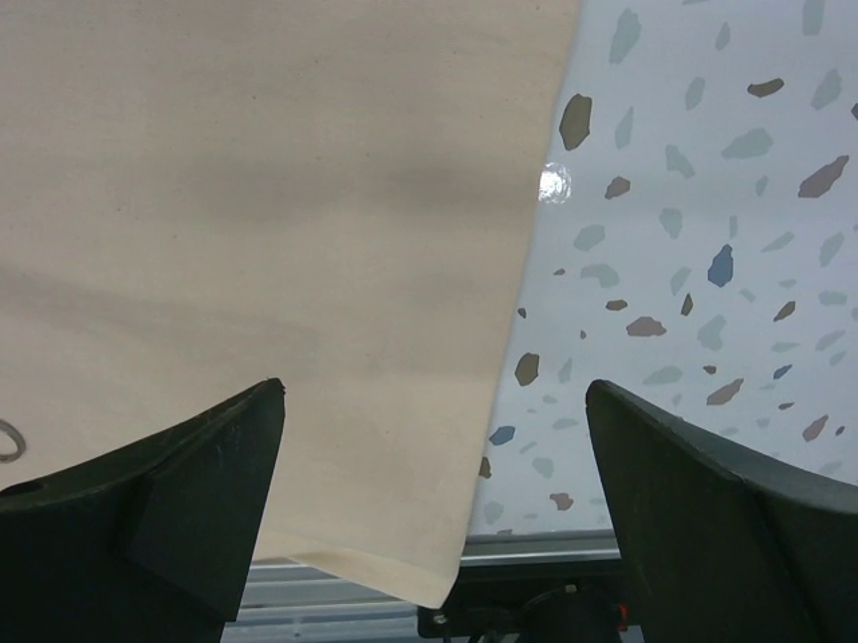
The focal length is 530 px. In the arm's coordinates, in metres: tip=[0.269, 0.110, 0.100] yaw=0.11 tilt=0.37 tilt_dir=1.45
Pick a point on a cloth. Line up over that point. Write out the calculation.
Cloth: pixel (258, 190)
Going straight down, the gripper lands at: (417, 268)
Error right in the picture: about -0.061 m
Error up in the picture: about 0.036 m
Picture right, in the arm's axes = (cos(yaw), sin(yaw)) = (cos(0.11), sin(0.11)) = (0.994, 0.110)
Picture up, in the arm's axes = (-sin(yaw), cos(yaw)) = (-0.110, 0.994)
Move = error right * picture right + error up * picture up = -0.061 * (0.994, 0.110) + 0.036 * (-0.110, 0.994) = (-0.065, 0.029) m
Goal = tip + move = (0.269, 0.110) + (-0.065, 0.029) = (0.204, 0.139) m
Length of the move = sqrt((-0.065)^2 + 0.029^2) = 0.071 m
Already lined up (within 0.02 m)? 0.071 >= 0.02, so no
